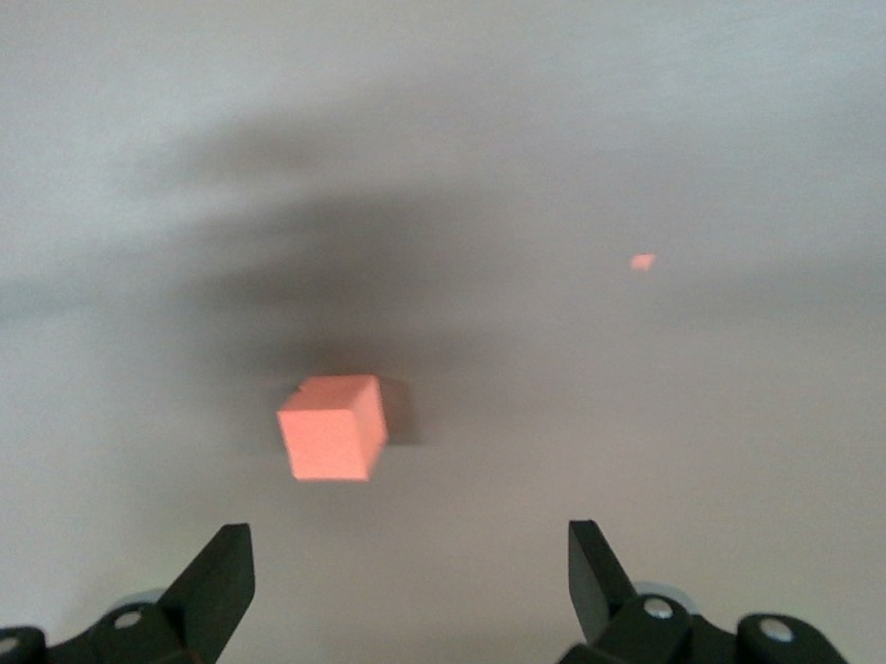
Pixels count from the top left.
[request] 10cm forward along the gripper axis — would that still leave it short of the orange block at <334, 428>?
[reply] Yep.
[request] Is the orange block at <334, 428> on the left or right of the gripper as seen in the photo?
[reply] Left, as far as I can tell.
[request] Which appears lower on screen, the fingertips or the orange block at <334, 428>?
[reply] The fingertips are lower in the 2D image.
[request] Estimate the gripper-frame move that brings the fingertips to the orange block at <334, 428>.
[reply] The gripper should go 6.6cm to the left, 3.2cm down and 21.4cm forward.
